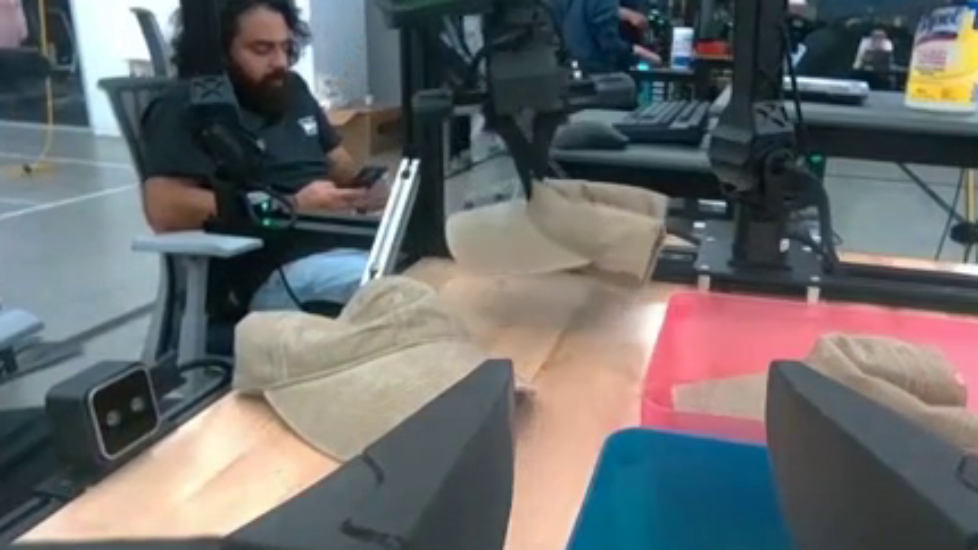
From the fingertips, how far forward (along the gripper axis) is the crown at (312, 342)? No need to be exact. 0.35 m.
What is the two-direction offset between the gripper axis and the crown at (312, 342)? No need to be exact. Left: 0.19 m, down: 0.17 m.
